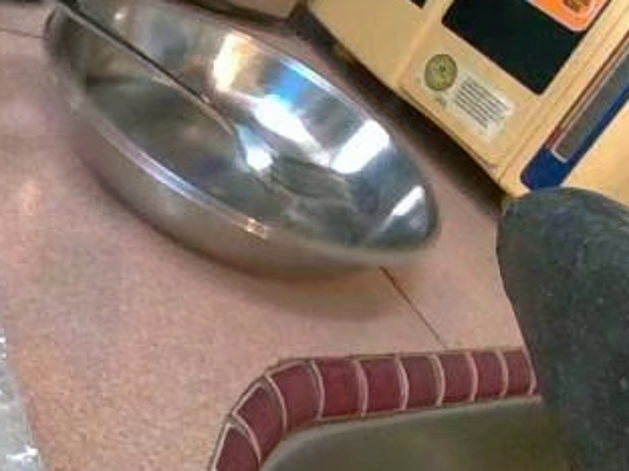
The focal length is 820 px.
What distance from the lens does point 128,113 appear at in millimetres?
307

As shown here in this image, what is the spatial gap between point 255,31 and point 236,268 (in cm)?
24.6

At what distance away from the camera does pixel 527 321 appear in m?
0.103

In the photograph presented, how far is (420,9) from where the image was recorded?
0.432m

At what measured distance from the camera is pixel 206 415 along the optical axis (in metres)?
0.211

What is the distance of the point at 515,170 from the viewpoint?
0.397 meters

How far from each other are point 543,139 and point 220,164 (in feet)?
0.515

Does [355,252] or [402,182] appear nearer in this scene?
[355,252]

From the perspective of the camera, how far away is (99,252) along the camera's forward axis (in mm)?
241

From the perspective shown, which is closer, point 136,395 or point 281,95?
point 136,395

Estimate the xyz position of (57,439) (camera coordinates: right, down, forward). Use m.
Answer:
(-0.058, 0.047, 0.179)

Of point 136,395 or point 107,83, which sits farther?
point 107,83

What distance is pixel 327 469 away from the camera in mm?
269

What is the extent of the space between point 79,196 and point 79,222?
0.014 metres

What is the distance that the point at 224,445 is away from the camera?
0.673 feet

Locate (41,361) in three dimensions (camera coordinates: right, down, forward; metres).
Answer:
(-0.068, 0.031, 0.194)
